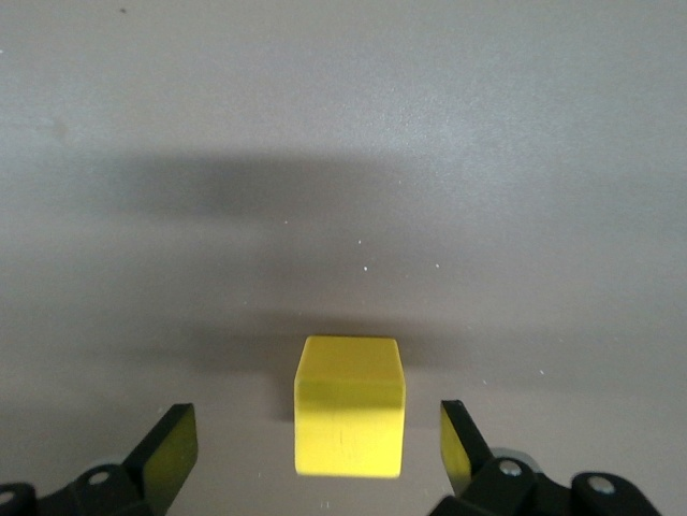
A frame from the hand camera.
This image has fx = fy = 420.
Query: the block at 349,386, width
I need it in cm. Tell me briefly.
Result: The width across the block at 349,386 works out to 5.0 centimeters.
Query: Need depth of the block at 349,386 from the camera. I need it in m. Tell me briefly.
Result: From the viewpoint of this photo, the block at 349,386 is 0.188 meters away.
